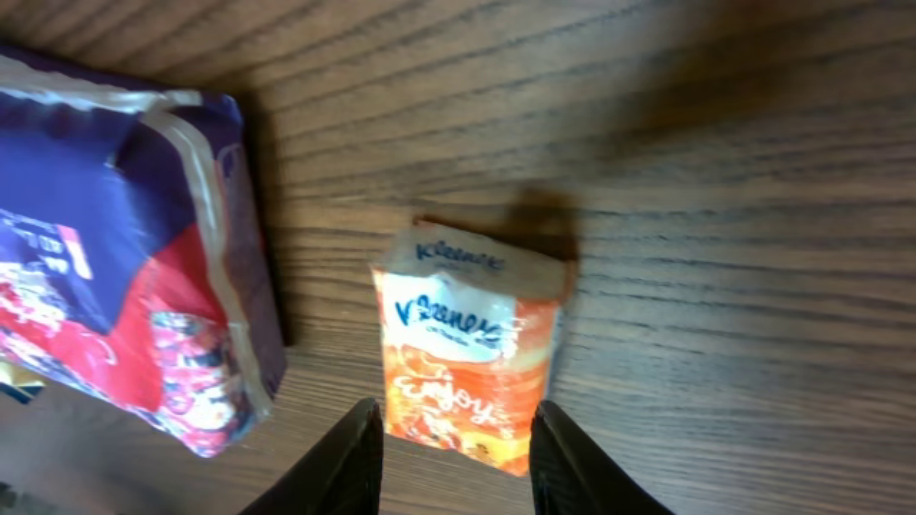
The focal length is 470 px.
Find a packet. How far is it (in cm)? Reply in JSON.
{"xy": [473, 292], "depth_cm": 11.7}
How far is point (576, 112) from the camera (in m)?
0.112
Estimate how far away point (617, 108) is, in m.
0.108
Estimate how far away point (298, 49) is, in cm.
13.2
